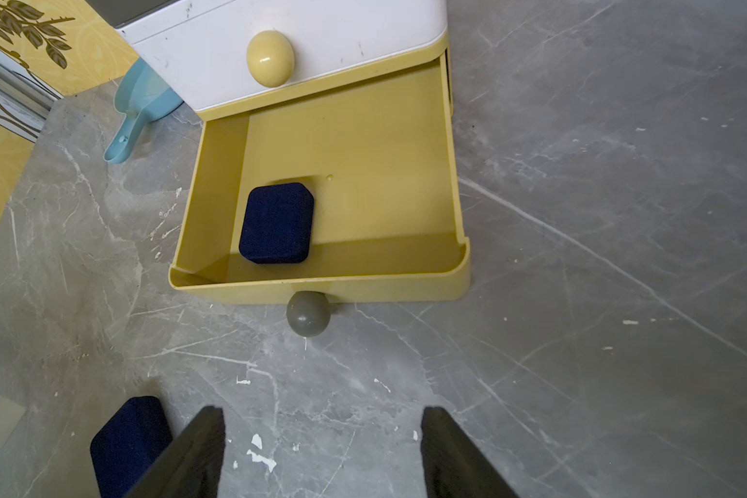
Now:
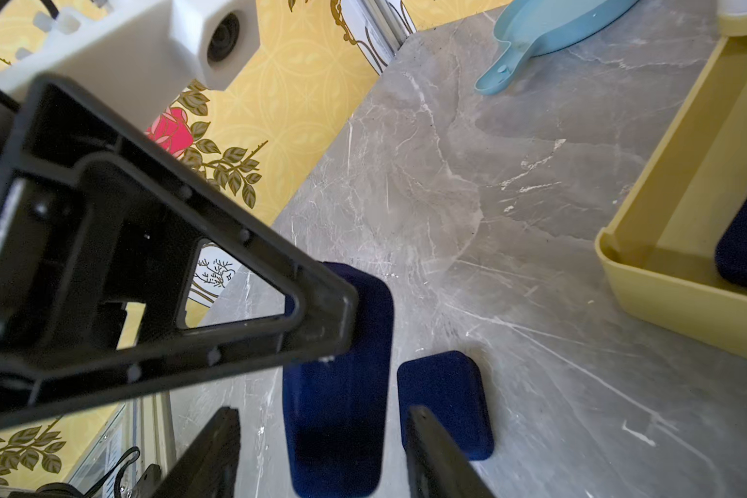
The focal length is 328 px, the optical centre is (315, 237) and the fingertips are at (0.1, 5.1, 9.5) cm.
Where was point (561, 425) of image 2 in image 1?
[210, 405]
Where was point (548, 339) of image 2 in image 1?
[195, 346]
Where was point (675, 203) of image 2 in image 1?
[232, 221]
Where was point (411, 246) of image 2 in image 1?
[94, 318]
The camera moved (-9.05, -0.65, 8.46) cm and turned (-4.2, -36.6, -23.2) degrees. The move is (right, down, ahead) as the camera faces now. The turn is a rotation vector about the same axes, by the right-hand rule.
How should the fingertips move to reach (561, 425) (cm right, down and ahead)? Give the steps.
Same point in image 1: (210, 405)
Lens distortion: small
Without the rotation = (210, 405) rotated by (4.2, 36.6, 23.2) degrees = (371, 359)
Shift in x = 371 - 561 = -190 px
Pixels from centre = 371 - 315 = 56 px
Depth = (focal length * move right - pixels from centre * move ahead) / shift = (328 * (-9.05) - 56 * 8.46) / (-190) = (-2968.4 - 473.76) / (-190) = -3442.16 / (-190) = 18.1 cm
Right of the camera ≈ 13.5 cm
Down from the camera ≈ 9.7 cm
Offset = (right, down, depth) - fingertips = (13.5, 9.7, 18.1) - (0.1, 5.1, 9.5) = (13.4, 4.6, 8.6) cm
If I closed now, would that point be between the fingertips? no
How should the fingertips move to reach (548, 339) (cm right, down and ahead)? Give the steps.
Same point in image 1: (195, 346)
Lens distortion: small
Without the rotation = (195, 346) rotated by (4.2, 36.6, 23.2) degrees = (380, 304)
Shift in x = 380 - 548 = -168 px
Pixels from centre = 380 - 315 = 65 px
Depth = (focal length * move right - pixels from centre * move ahead) / shift = (328 * (-9.05) - 65 * 8.46) / (-168) = (-2968.4 - 549.9) / (-168) = -3518.3 / (-168) = 20.9 cm
Right of the camera ≈ 14.8 cm
Down from the camera ≈ 6.1 cm
Offset = (right, down, depth) - fingertips = (14.8, 6.1, 20.9) - (0.1, 5.1, 9.5) = (14.7, 1.0, 11.4) cm
If I closed now, would that point be between the fingertips? no
